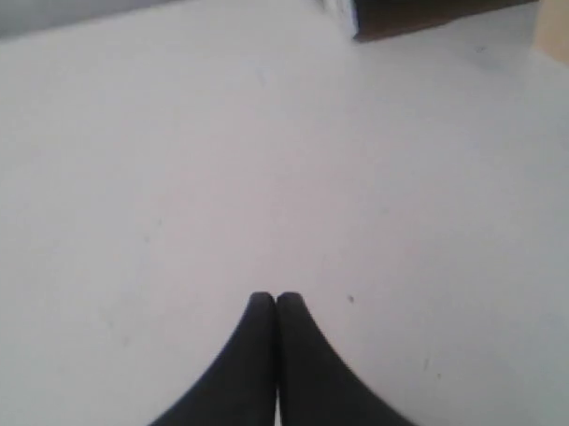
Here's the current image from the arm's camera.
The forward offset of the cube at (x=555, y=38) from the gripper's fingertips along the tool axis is 34 cm.
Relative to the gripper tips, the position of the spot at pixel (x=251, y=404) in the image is lower.
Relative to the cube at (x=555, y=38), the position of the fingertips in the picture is lower.
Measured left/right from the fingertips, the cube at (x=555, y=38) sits 25 cm right.
